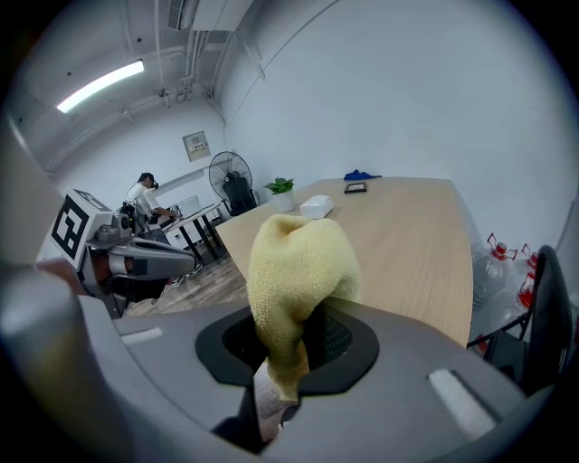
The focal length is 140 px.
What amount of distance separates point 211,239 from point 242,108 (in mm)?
2376

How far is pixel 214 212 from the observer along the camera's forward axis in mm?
2725

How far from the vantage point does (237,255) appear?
412 millimetres

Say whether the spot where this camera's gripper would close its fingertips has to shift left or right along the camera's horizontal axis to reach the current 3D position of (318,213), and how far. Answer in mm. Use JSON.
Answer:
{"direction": "right", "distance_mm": 108}

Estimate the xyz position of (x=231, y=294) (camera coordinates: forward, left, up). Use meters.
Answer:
(1.280, 0.617, -0.713)

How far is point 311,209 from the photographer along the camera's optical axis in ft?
1.58

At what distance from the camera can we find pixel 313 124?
40.25 inches

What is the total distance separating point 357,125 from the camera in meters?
0.76

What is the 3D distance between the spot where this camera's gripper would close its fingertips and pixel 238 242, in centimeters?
43.2

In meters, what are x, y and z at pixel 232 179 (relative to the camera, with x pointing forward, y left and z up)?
(2.207, 0.992, 0.815)

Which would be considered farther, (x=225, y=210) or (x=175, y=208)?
(x=225, y=210)

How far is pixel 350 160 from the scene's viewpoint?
94.6cm

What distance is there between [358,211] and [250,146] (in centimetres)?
220.8

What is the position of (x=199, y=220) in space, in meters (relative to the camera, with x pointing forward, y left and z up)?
(2.267, 1.680, 0.114)

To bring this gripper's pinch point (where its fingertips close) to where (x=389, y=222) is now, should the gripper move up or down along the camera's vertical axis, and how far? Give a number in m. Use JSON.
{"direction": "up", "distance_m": 0.065}

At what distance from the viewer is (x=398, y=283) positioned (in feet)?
0.59

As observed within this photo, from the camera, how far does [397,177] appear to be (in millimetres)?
713

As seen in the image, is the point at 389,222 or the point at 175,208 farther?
the point at 175,208

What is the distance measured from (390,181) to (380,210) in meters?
0.43

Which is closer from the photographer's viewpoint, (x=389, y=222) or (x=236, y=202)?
(x=389, y=222)

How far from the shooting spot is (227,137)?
2.57 metres

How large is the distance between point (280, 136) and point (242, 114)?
1092 millimetres

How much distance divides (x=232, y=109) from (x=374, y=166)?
263.2 centimetres

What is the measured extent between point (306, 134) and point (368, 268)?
1.30 metres

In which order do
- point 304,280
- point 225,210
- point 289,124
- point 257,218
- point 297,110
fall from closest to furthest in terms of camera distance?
point 304,280, point 257,218, point 297,110, point 289,124, point 225,210

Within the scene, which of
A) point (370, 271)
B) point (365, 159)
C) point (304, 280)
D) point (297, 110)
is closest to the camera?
point (304, 280)

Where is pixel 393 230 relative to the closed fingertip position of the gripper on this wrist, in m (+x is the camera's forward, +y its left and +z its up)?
(0.196, -0.274, 0.043)
